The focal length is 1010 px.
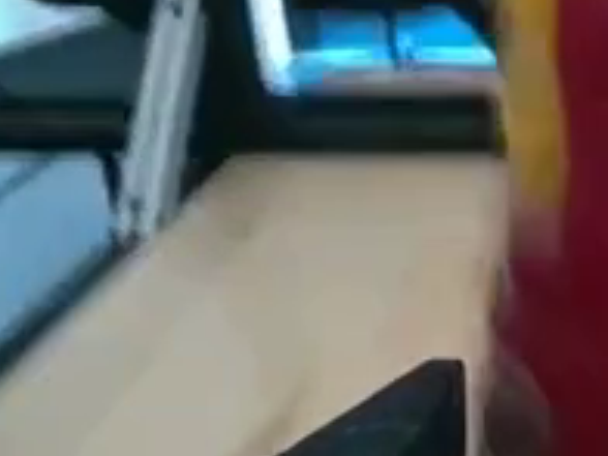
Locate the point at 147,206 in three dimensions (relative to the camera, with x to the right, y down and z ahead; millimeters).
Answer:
(-76, -11, 565)

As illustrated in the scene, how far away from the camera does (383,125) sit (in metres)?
0.613

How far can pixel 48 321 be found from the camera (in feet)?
1.597

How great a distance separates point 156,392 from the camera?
418mm

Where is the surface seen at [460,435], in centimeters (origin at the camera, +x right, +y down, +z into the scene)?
(1.5, 2.1, 9.9)

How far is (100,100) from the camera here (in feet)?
2.241

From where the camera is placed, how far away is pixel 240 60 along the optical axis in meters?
0.615

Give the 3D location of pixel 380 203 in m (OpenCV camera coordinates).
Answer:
(0.042, -0.013, 0.555)

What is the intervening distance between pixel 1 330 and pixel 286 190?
0.173 m

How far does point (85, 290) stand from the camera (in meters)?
0.510

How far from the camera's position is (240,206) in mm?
577

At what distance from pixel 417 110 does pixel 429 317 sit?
0.710 ft

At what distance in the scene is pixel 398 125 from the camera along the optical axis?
0.610 metres

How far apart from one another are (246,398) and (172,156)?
20.8 cm

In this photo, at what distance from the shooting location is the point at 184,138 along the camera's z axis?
58.8 centimetres
